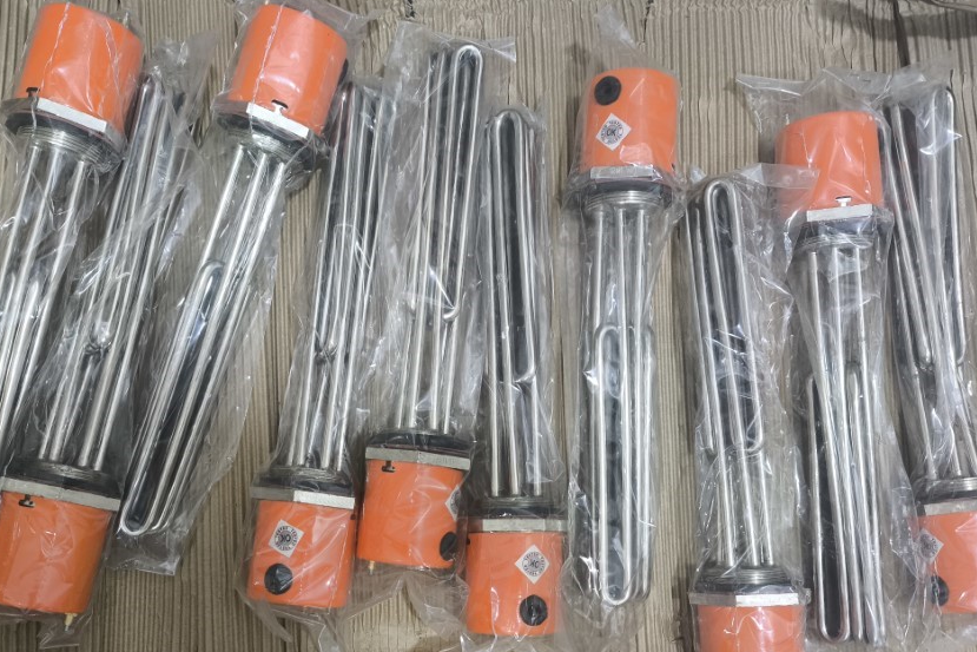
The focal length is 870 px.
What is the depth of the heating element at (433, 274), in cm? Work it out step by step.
Edge pixels: (469, 43), (403, 567)
True span ≈ 40.9 cm
Span in pixels = √((469 − 403)² + (567 − 43)²) = 528 px
Depth = focal length × true span ÷ span in pixels = 870 × 40.9 ÷ 528 = 67.4 cm
